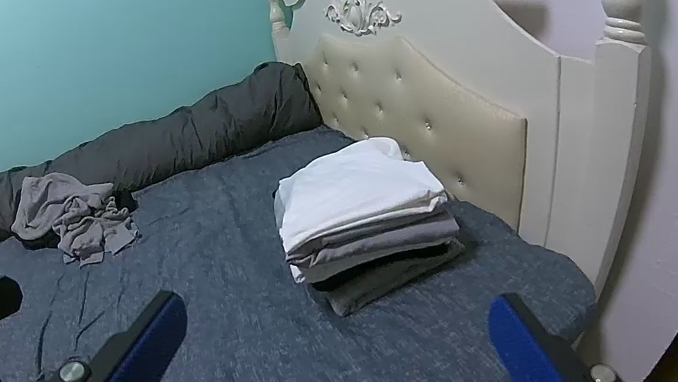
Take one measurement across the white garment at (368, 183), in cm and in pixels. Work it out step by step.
Physical size: about 24.8 cm
Edges: (282, 209), (426, 167)
Size in pixels = sqrt((426 - 282)^2 + (209 - 167)^2) = 150 px
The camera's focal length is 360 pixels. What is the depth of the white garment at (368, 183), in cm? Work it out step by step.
Distance = focal length * physical size / size in pixels = 360 * 24.8 / 150 = 59.5 cm
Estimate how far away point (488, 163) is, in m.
0.647
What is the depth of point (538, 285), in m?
0.507
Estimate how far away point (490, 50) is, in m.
0.552
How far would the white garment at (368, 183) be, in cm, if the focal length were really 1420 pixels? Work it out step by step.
Distance = focal length * physical size / size in pixels = 1420 * 24.8 / 150 = 234.8 cm
